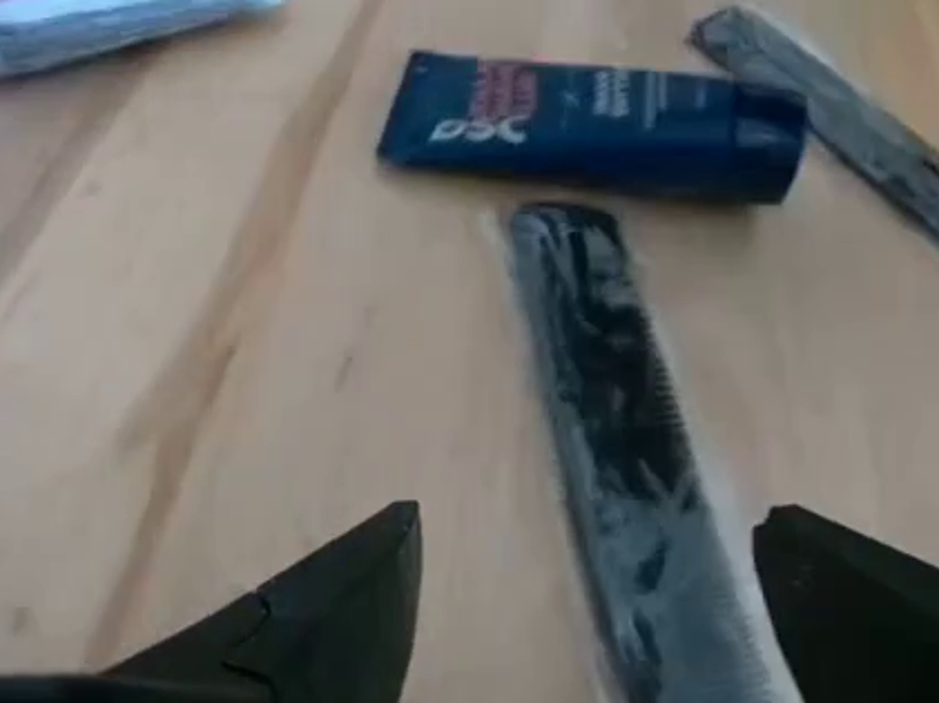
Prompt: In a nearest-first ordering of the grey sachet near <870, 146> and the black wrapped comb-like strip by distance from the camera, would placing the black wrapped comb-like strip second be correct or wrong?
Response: wrong

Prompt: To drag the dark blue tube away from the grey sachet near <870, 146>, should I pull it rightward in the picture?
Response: no

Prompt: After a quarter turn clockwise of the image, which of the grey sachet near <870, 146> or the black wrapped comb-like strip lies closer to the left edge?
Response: the black wrapped comb-like strip

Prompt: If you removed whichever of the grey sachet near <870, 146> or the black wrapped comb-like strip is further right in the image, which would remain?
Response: the black wrapped comb-like strip

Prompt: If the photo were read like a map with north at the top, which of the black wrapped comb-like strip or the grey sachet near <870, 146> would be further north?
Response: the grey sachet

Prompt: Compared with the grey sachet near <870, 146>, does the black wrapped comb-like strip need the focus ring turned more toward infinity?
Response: no

